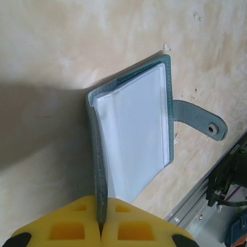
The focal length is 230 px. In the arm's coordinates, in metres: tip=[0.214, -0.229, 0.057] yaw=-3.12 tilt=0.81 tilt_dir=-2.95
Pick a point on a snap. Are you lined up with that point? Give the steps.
Snap: pixel (212, 128)
Spot straight below the gripper: (43, 171)
Gap right in the picture ≈ 0.113 m
Gap up in the picture ≈ 0.009 m
Picture right, in the arm's axes = (cos(yaw), sin(yaw)) = (cos(-3.12), sin(-3.12)) = (-1.000, -0.022)
Picture up, in the arm's axes = (-sin(yaw), cos(yaw)) = (0.022, -1.000)
Move = gap right · picture right + gap up · picture up = 0.113 · (-1.000, -0.022) + 0.009 · (0.022, -1.000) = (-0.113, -0.011) m
Goal = tip + move = (0.214, -0.229) + (-0.113, -0.011) = (0.101, -0.240) m
Length of the move = √((-0.113)² + (-0.011)²) = 0.114 m
Lined up (within 0.02 m)? 0.114 ≥ 0.02, so no
